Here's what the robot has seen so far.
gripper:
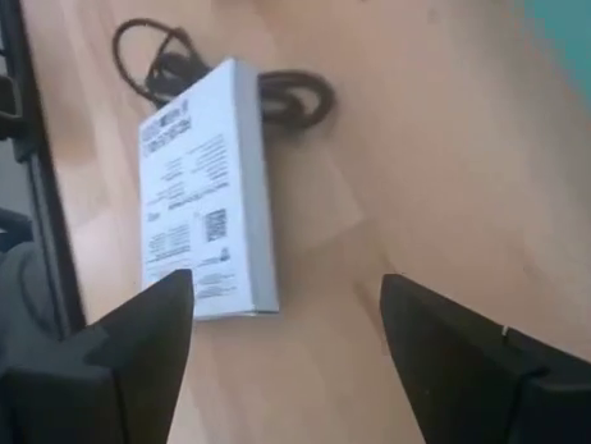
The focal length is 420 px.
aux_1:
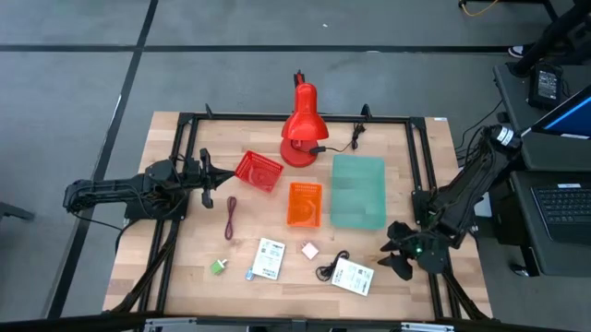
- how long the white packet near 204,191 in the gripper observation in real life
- Along its longest axis, the white packet near 204,191 in the gripper observation measures 11.3 centimeters.
